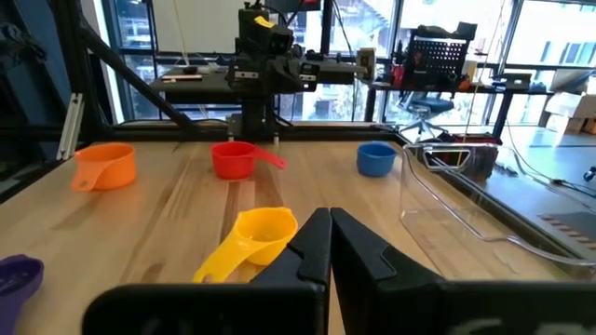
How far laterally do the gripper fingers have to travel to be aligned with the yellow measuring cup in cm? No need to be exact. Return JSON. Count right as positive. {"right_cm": -6}
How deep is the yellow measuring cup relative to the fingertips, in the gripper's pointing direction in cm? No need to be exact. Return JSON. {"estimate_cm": 23}
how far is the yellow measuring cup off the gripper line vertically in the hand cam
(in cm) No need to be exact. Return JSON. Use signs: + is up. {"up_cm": -14}
